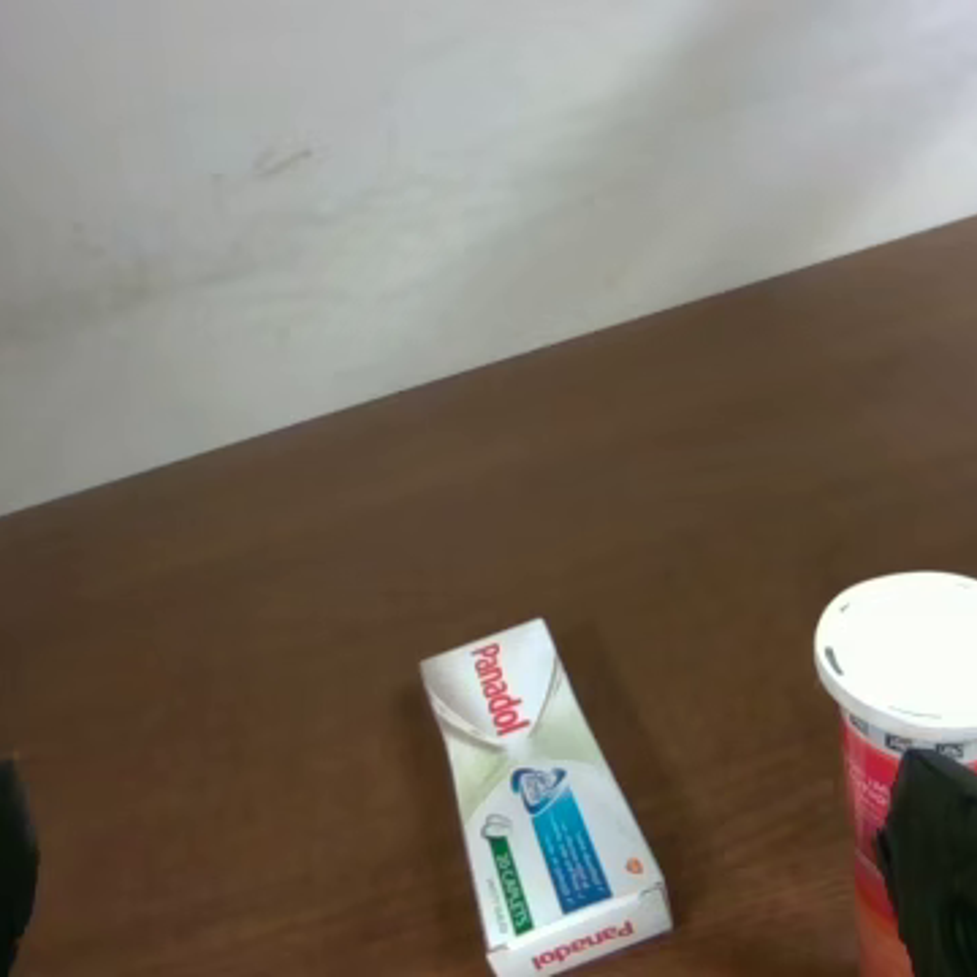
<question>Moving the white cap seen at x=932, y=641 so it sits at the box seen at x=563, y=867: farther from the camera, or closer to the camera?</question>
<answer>farther</answer>
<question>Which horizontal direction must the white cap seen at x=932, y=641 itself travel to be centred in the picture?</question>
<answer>left</answer>
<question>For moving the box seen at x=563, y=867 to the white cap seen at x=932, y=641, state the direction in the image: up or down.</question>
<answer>up</answer>
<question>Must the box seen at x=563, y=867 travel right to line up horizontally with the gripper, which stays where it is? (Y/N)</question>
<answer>N</answer>
